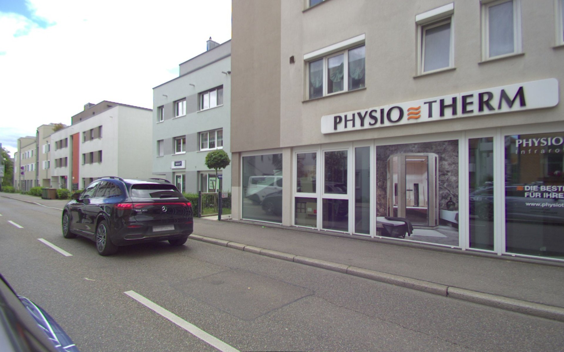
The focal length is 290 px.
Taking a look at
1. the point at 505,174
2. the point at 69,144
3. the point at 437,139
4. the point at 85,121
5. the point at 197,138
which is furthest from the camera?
the point at 69,144

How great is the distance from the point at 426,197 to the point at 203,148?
17.0 metres

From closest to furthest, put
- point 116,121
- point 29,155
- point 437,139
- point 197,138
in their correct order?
point 437,139, point 197,138, point 116,121, point 29,155

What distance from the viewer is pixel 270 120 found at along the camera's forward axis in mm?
9881

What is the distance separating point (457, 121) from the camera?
247 inches

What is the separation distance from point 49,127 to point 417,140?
6683 centimetres

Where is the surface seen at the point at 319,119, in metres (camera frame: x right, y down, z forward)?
(1.22, -1.58, 8.57)

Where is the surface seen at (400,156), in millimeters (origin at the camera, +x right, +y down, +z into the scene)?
(3029, -439, 7233)

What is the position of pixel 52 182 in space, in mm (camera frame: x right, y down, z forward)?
(-37834, 1308, 49257)

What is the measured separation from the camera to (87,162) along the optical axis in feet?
120

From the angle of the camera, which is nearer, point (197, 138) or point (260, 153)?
point (260, 153)

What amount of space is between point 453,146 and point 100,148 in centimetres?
3654

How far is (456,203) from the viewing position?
6374mm

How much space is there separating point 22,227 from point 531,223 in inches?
576

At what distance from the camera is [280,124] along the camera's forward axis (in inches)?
377

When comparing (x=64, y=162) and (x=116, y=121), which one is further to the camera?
(x=64, y=162)

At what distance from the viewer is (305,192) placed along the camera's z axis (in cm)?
933

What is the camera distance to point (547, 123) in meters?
5.47

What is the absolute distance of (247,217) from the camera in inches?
452

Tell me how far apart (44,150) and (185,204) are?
62.6 metres

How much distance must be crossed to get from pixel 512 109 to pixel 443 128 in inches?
47.5

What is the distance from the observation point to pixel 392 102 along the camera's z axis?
23.6 ft

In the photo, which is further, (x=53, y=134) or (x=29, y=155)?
(x=29, y=155)
